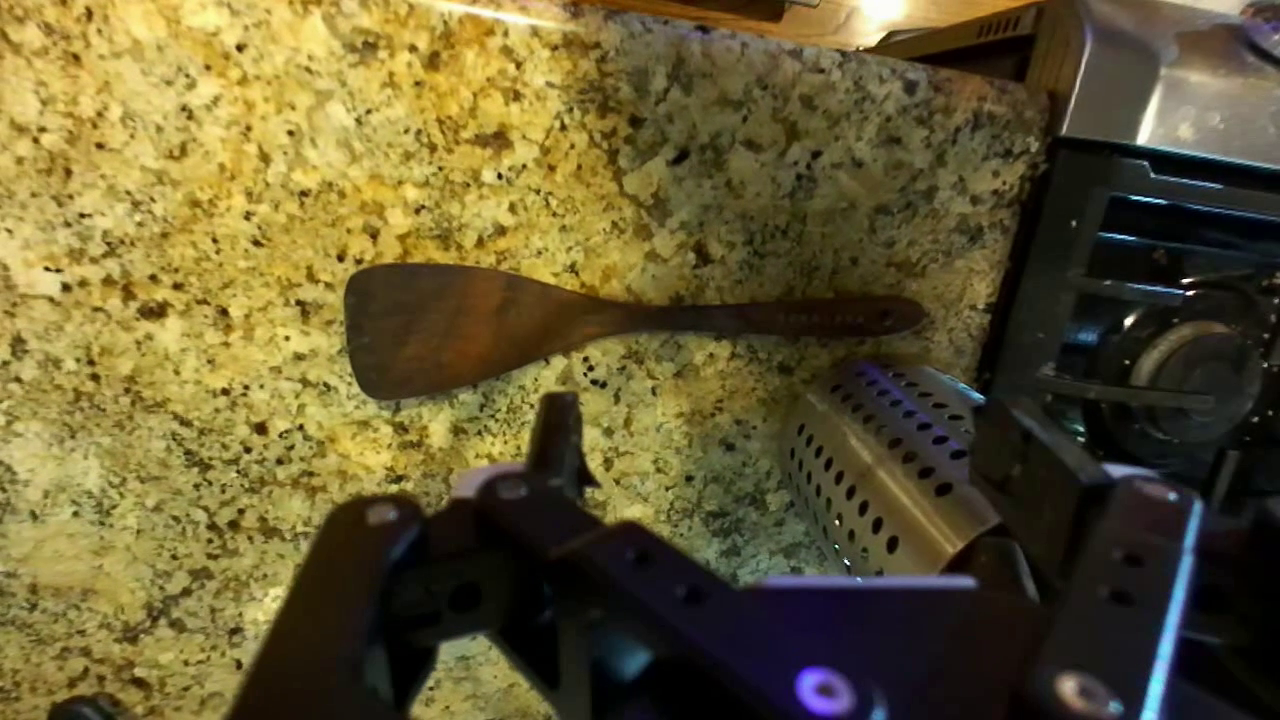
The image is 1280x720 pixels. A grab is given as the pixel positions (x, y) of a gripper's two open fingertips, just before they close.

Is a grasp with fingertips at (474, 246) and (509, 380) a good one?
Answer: Yes

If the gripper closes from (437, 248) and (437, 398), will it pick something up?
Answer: Yes

